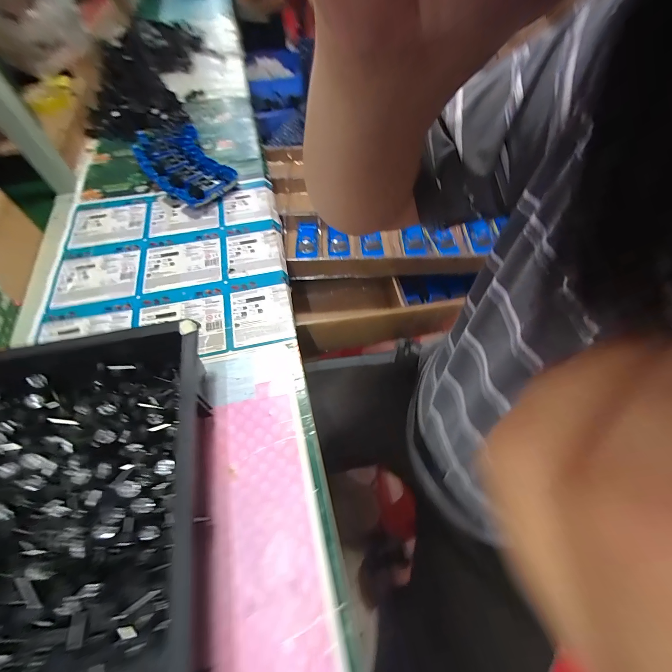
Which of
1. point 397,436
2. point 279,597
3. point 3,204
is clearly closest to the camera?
point 279,597

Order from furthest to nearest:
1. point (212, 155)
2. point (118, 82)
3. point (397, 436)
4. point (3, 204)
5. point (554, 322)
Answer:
point (118, 82) > point (212, 155) > point (3, 204) > point (397, 436) > point (554, 322)

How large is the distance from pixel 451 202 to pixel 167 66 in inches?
55.64

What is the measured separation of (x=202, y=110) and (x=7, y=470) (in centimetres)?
99.6

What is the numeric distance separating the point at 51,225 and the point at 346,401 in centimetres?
72.2

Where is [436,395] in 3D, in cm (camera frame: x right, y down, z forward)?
(12.6, 7.5, 37.8)

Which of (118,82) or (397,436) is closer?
(397,436)

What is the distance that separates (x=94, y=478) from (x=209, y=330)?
240 mm

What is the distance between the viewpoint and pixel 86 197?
69.5 centimetres

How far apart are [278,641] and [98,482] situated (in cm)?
24.2

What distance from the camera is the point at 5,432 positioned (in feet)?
1.16

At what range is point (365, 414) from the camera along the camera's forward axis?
528mm

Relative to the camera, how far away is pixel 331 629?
0.30 metres

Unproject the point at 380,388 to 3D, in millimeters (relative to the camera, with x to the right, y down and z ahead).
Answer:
(80, 95, 547)

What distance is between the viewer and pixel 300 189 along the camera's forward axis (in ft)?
2.66

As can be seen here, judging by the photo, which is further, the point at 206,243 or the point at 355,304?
the point at 355,304

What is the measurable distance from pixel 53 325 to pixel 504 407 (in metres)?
0.67

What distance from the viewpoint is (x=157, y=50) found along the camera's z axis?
1131mm

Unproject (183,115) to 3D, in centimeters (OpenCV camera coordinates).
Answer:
(-43.4, -62.8, 85.6)

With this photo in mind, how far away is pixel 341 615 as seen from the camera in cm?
30.9

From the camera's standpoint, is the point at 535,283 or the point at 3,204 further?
the point at 3,204

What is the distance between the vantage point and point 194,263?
56.0cm

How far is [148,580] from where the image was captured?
310 millimetres
